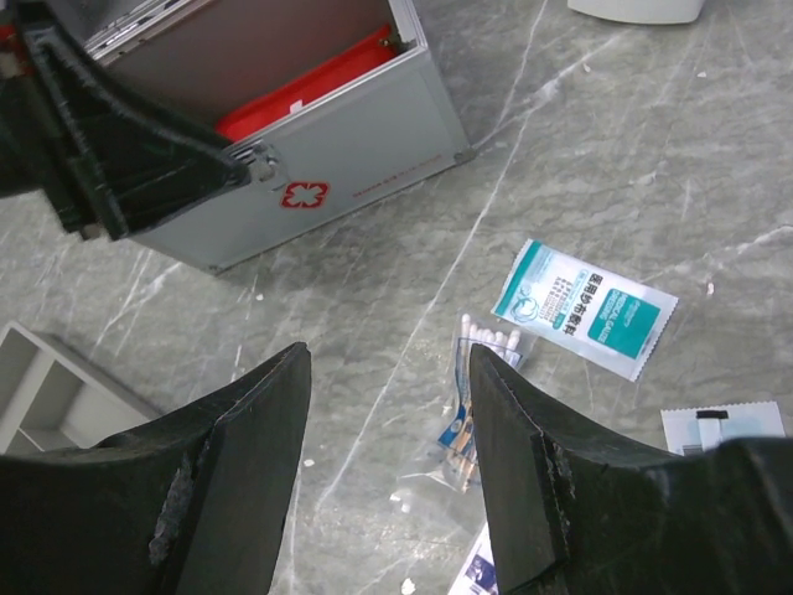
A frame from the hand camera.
The distance between the lens and the printed packet at [596, 312] is 31 centimeters.
The real width of the printed packet at [596, 312] is roughly 6 centimeters.
Lengthwise, the printed packet at [596, 312] comes in at around 10 centimeters.
